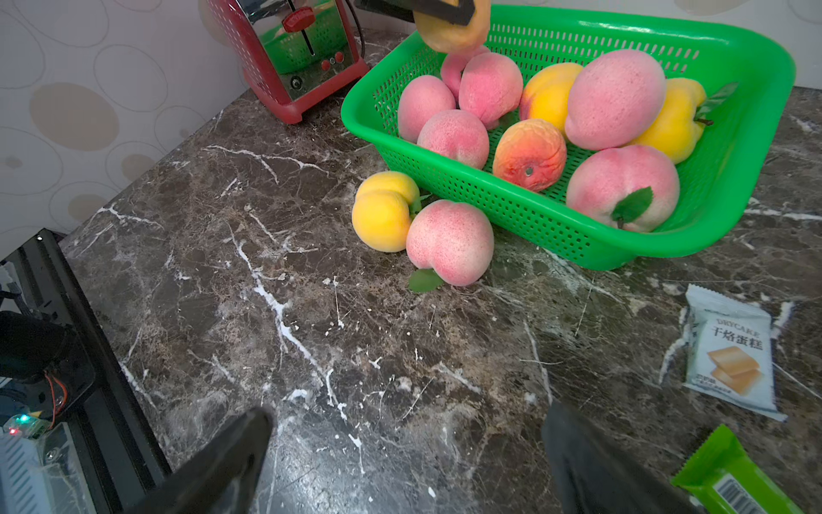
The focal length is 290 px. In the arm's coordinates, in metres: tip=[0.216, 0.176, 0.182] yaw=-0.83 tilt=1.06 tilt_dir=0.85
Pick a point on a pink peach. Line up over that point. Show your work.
Pink peach: pixel (426, 97)
Spot straight below the gripper: (451, 443)
Offset right in the image ~ 0.001 m
Offset up in the image ~ 0.336 m
Image right, in the arm's axes = (cos(yaw), sin(yaw)) = (cos(-0.83), sin(-0.83)) = (0.675, -0.738)
Image up, in the arm's axes = (-sin(yaw), cos(yaw)) = (0.738, 0.675)
Move = offset right * image right + offset up * image up = 0.001 * (0.675, -0.738) + 0.336 * (0.738, 0.675) = (0.249, 0.226) m
Target = tip + move = (0.216, 0.176) + (0.249, 0.226) = (0.465, 0.402) m
Length of the move = sqrt(0.249**2 + 0.226**2) = 0.336 m
Lined up already (within 0.02 m)? 0.336 >= 0.02, so no
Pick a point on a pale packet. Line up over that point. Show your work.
Pale packet: pixel (729, 327)
Spot straight below the gripper: (451, 443)
Offset right in the image ~ 0.223 m
Offset up in the image ~ 0.070 m
Image right, in the arm's axes = (cos(yaw), sin(yaw)) = (cos(-0.83), sin(-0.83)) = (0.675, -0.738)
Image up, in the arm's axes = (-sin(yaw), cos(yaw)) = (0.738, 0.675)
Move = offset right * image right + offset up * image up = 0.223 * (0.675, -0.738) + 0.070 * (0.738, 0.675) = (0.202, -0.117) m
Target = tip + move = (0.216, 0.176) + (0.202, -0.117) = (0.418, 0.059) m
Length of the move = sqrt(0.202**2 + (-0.117)**2) = 0.233 m
Lined up already (within 0.02 m)? 0.233 >= 0.02, so no
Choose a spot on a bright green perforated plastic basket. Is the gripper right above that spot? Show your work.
Bright green perforated plastic basket: pixel (706, 52)
Spot straight below the gripper: (451, 443)
Offset right in the image ~ 0.278 m
Offset up in the image ~ 0.300 m
Image right, in the arm's axes = (cos(yaw), sin(yaw)) = (cos(-0.83), sin(-0.83)) = (0.675, -0.738)
Image up, in the arm's axes = (-sin(yaw), cos(yaw)) = (0.738, 0.675)
Move = offset right * image right + offset up * image up = 0.278 * (0.675, -0.738) + 0.300 * (0.738, 0.675) = (0.409, -0.003) m
Target = tip + move = (0.216, 0.176) + (0.409, -0.003) = (0.625, 0.173) m
Length of the move = sqrt(0.409**2 + (-0.003)**2) = 0.409 m
Lined up (within 0.02 m)? 0.409 >= 0.02, so no
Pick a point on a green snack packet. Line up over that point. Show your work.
Green snack packet: pixel (720, 475)
Spot straight below the gripper: (451, 443)
Offset right in the image ~ 0.173 m
Offset up in the image ~ -0.018 m
Image right, in the arm's axes = (cos(yaw), sin(yaw)) = (cos(-0.83), sin(-0.83)) = (0.675, -0.738)
Image up, in the arm's axes = (-sin(yaw), cos(yaw)) = (0.738, 0.675)
Move = offset right * image right + offset up * image up = 0.173 * (0.675, -0.738) + (-0.018) * (0.738, 0.675) = (0.103, -0.140) m
Target = tip + move = (0.216, 0.176) + (0.103, -0.140) = (0.319, 0.036) m
Length of the move = sqrt(0.103**2 + (-0.140)**2) = 0.174 m
Lined up already (within 0.02 m)? 0.174 >= 0.02, so no
